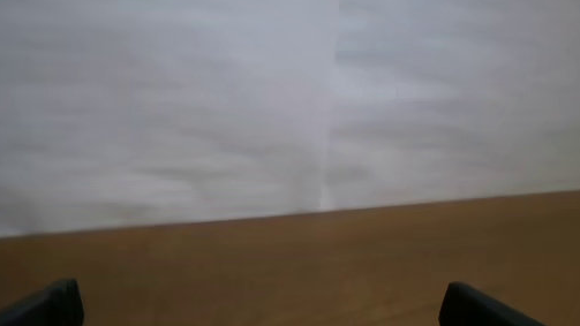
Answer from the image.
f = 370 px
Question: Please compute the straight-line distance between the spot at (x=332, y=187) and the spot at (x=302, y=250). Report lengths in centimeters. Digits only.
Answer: 17.0

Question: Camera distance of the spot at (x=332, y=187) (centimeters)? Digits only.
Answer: 75.6

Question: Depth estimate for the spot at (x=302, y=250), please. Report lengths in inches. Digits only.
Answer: 25.0

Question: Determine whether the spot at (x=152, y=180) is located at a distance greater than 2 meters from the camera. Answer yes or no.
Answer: No.

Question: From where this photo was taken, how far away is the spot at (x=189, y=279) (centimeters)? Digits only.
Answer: 54.2

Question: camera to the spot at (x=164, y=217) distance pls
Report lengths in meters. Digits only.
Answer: 0.687

